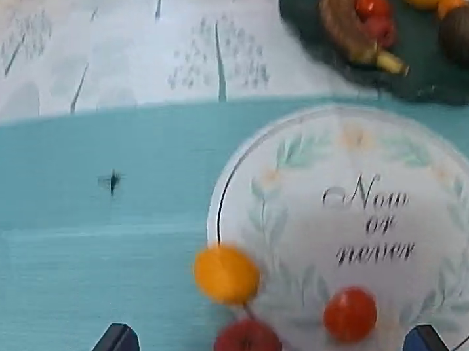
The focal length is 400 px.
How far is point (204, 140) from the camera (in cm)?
28.0
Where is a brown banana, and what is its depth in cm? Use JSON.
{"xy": [339, 16], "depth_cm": 30.5}
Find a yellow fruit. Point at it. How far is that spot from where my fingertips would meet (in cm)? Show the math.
Where the fingertips would meet: at (265, 330), depth ~ 13.1 cm
Yellow fruit: at (222, 270), depth ~ 20.4 cm
Ahead = object depth - fingertip depth = 20.4 - 13.1 = 7.3 cm
Right of the fingertips ~ -2.2 cm
Down from the fingertips ~ -1.2 cm
Total distance = sqrt(ahead**2 + right**2 + down**2) = sqrt(7.3**2 + (-2.2)**2 + (-1.2)**2) = 7.7 cm
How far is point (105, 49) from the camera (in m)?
0.336
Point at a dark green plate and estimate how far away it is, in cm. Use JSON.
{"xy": [433, 78], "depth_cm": 30.8}
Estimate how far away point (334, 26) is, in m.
0.301
